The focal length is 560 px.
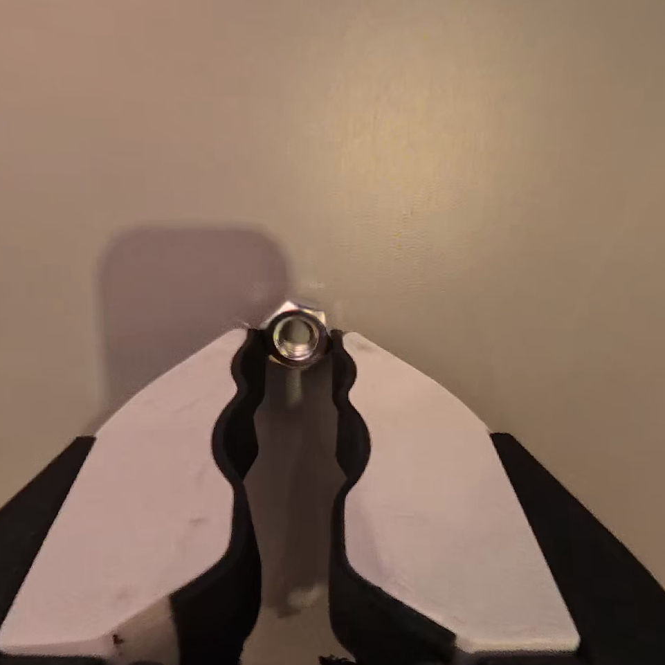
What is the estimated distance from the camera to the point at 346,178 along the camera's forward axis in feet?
0.462

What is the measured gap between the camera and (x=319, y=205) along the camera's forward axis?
0.465 feet

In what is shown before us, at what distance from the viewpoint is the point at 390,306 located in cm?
14.7

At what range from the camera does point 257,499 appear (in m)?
0.155

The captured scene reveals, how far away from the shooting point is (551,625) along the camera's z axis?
0.211ft

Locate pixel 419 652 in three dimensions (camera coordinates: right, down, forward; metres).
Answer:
(0.010, 0.038, 0.064)

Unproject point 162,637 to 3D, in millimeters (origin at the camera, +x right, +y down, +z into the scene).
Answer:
(-20, 36, 62)

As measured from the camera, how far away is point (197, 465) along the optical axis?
85 mm

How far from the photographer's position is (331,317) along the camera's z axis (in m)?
0.147

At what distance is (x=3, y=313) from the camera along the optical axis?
141 millimetres

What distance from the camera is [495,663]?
0.198 feet

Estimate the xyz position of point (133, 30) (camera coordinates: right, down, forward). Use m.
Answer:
(-0.047, -0.069, 0.132)
